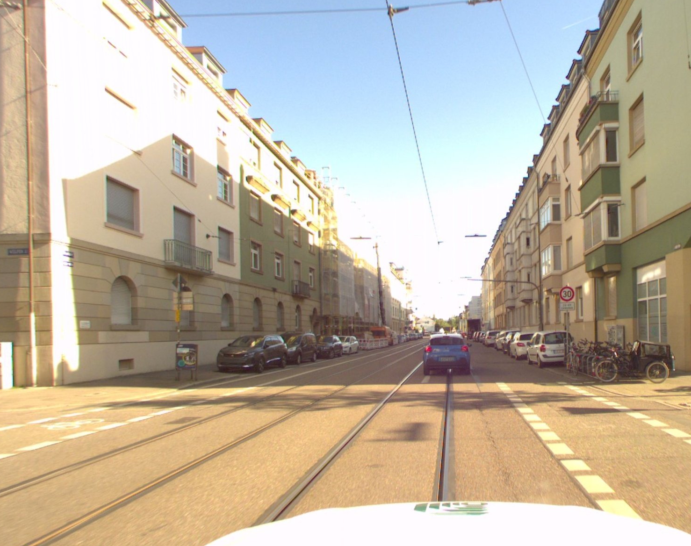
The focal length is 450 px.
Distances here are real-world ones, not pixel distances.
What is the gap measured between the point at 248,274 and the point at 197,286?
583 centimetres

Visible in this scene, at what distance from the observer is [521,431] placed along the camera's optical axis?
20.1ft

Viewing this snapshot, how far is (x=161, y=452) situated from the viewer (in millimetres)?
6461

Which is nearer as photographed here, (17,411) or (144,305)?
(17,411)

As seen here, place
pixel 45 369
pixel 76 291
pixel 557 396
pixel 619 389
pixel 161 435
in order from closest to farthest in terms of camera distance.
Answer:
pixel 161 435, pixel 557 396, pixel 619 389, pixel 45 369, pixel 76 291

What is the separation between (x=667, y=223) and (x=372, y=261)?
48.7 m

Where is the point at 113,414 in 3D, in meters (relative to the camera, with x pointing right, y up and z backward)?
(-4.53, -2.90, -10.17)

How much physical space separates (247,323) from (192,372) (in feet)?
30.3

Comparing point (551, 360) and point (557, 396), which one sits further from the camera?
point (551, 360)

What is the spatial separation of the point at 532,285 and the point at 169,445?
3843 cm

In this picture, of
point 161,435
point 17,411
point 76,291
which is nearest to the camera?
point 161,435

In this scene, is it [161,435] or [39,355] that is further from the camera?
[39,355]

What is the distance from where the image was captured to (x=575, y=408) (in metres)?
7.54

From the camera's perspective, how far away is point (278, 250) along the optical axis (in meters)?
35.0

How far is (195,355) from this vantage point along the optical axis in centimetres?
1705

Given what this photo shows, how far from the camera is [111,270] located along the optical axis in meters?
19.0

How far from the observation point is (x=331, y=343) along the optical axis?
104 feet

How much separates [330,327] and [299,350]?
20.7 meters

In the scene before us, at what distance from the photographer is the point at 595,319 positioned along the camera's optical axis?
2154 centimetres

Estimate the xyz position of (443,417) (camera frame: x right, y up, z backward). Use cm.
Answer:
(175, -252, -770)

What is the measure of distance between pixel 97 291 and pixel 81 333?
1617mm

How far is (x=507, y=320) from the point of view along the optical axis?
57909 mm

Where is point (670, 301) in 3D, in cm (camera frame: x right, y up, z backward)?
(1113, -85, -1361)
